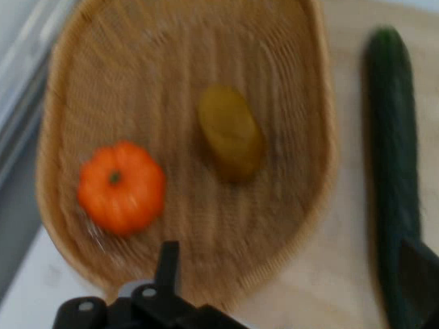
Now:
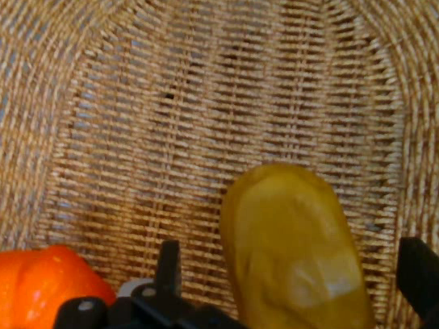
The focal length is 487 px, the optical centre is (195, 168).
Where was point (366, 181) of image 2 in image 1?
[265, 97]
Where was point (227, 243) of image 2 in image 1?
[201, 124]
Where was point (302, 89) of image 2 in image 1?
[230, 67]
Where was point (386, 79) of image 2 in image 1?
[266, 54]
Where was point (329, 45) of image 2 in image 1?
[239, 46]
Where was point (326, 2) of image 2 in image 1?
[234, 29]
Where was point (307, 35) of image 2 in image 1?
[229, 44]
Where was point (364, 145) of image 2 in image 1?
[261, 83]
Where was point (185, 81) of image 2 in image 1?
[175, 76]
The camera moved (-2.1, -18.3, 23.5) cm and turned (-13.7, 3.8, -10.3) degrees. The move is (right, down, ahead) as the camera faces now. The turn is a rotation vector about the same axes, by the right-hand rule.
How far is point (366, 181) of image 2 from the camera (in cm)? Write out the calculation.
Same point in image 1: (265, 97)
Lens distortion: small
With the camera's turn undone = (265, 97) rotated by (13.7, -3.8, 10.3) degrees = (259, -15)
Shift in y = -15 - 181 = -196 px
Pixels from centre = -15 - 168 = -183 px
Depth = (focal length * move down - pixels from centre * move ahead) / shift = (487 * (-18.3) - (-183) * 23.5) / (-196) = (-8912.1 - (-4300.5)) / (-196) = -4611.6 / (-196) = 23.5 cm
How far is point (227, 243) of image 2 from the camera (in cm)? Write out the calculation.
Same point in image 1: (201, 124)
Lens distortion: small
With the camera's turn undone = (201, 124) rotated by (13.7, -3.8, 10.3) degrees = (187, 1)
Shift in y = 1 - 243 = -242 px
Pixels from centre = 1 - 168 = -167 px
Depth = (focal length * move down - pixels from centre * move ahead) / shift = (487 * (-18.3) - (-167) * 23.5) / (-242) = (-8912.1 - (-3924.5)) / (-242) = -4987.6 / (-242) = 20.6 cm
